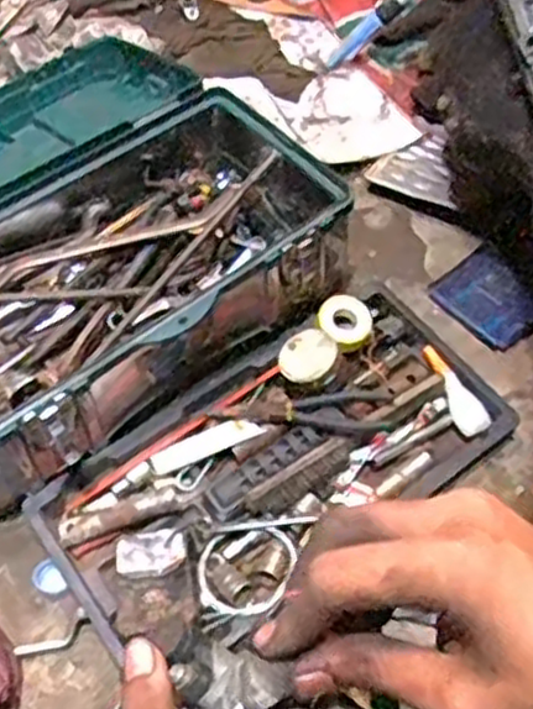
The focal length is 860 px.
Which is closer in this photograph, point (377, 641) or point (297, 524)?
point (377, 641)

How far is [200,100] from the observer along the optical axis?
89.2 cm

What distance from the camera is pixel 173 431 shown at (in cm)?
81.3

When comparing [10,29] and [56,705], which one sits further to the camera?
[10,29]

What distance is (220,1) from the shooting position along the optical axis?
117.9 cm

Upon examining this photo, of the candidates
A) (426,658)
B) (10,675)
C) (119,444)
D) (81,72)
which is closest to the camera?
(426,658)

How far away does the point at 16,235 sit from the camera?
0.876 metres

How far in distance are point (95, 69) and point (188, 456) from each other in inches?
20.02

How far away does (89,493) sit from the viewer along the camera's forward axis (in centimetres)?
79.2

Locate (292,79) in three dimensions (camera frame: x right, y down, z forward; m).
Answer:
(0.034, -0.358, 1.105)

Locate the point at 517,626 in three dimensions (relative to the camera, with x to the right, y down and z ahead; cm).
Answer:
(8.0, 8.7, 28.6)

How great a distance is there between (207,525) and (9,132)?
0.527m

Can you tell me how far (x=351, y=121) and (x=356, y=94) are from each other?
0.047 metres

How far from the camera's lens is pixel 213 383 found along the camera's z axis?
0.828 metres

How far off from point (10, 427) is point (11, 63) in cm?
60.5

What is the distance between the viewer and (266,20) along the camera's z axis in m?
1.168

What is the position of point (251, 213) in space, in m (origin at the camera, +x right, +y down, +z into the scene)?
(-0.016, -0.156, 0.943)

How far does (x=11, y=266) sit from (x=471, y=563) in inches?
25.99

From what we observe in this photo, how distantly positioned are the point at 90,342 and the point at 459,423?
1.196ft

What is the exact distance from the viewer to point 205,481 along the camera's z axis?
0.800m

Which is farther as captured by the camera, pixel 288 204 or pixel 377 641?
pixel 288 204

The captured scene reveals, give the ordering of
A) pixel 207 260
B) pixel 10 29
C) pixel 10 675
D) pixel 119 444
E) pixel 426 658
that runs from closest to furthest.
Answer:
pixel 426 658
pixel 10 675
pixel 119 444
pixel 207 260
pixel 10 29

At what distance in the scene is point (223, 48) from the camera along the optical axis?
1.138 metres
